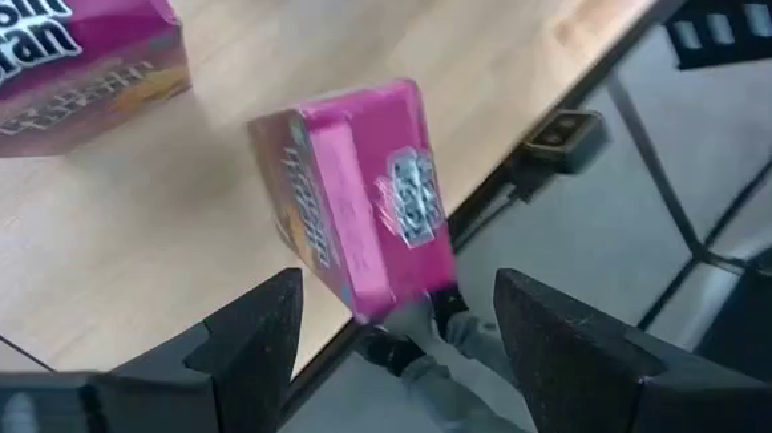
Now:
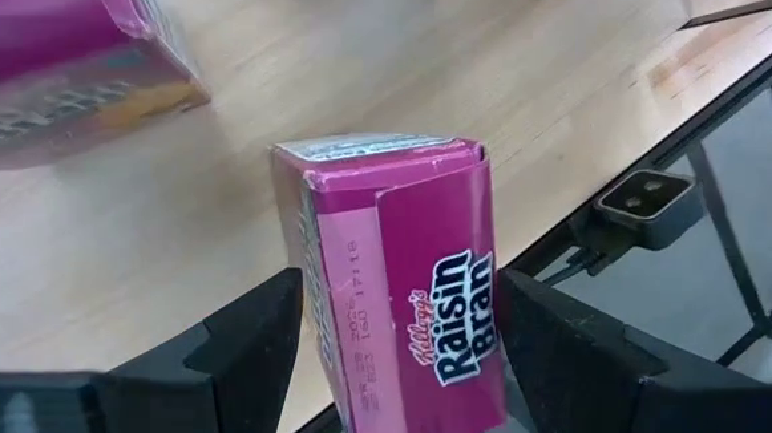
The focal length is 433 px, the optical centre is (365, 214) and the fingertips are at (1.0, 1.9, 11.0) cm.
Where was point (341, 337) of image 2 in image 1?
[333, 223]
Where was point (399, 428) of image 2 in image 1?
[382, 280]
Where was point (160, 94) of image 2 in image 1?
[162, 78]
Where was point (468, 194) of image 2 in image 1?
[408, 110]
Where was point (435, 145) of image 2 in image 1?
[381, 85]
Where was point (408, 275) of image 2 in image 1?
[375, 169]
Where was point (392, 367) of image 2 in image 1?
[371, 240]
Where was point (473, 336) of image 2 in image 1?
[425, 211]
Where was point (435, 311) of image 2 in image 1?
[396, 193]
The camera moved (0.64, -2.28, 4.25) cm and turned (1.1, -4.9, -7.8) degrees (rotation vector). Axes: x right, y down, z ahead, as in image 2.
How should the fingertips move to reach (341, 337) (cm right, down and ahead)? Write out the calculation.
Match in image 1: (333, 223)
Lens distortion: small
Without the rotation = (333, 223) rotated by (-1.1, 4.9, 7.8) degrees = (368, 229)
Parallax in y = 229 - 337 = -108 px
Pixels from centre = 229 - 214 = 15 px
Depth = (focal length * move down - pixels from centre * move ahead) / parallax = (433 * (-2.28) - 15 * 4.25) / (-108) = (-987.24 - 63.75) / (-108) = -1050.99 / (-108) = 9.7 cm
Right of the camera = (x - centre x) * depth / focal length = (341 - 365) * 9.7 / 433 = -0.5 cm
Down from the camera = (y - centre y) * depth / focal length = (337 - 214) * 9.7 / 433 = 2.8 cm
From the fingertips = (right, down, depth) - fingertips = (-0.5, 2.8, 9.7) - (1.0, 1.9, 11.0) = (-1.5, 0.9, -1.3) cm
Between the fingers? yes
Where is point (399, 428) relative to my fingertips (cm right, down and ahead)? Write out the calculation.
Match in image 1: (382, 280)
Lens distortion: small
Without the rotation = (382, 280) rotated by (-1.1, 4.9, 7.8) degrees = (409, 293)
Parallax in y = 293 - 428 = -135 px
Pixels from centre = 293 - 214 = 79 px
Depth = (focal length * move down - pixels from centre * move ahead) / parallax = (433 * (-2.28) - 79 * 4.25) / (-135) = (-987.24 - 335.75) / (-135) = -1322.99 / (-135) = 9.8 cm
Right of the camera = (x - centre x) * depth / focal length = (399 - 365) * 9.8 / 433 = 0.8 cm
Down from the camera = (y - centre y) * depth / focal length = (428 - 214) * 9.8 / 433 = 4.8 cm
From the fingertips = (right, down, depth) - fingertips = (0.8, 4.8, 9.8) - (1.0, 1.9, 11.0) = (-0.2, 2.9, -1.2) cm
Between the fingers? no
